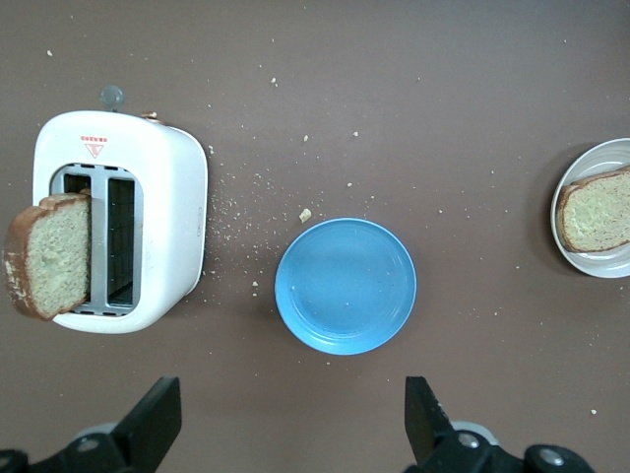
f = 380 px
Q: Would swinging the camera left bring the toaster closer to the middle of the image?
A: yes
Q: For a narrow frame that holds only half the photo, left or right, which half should go in so the toaster is included?
A: left
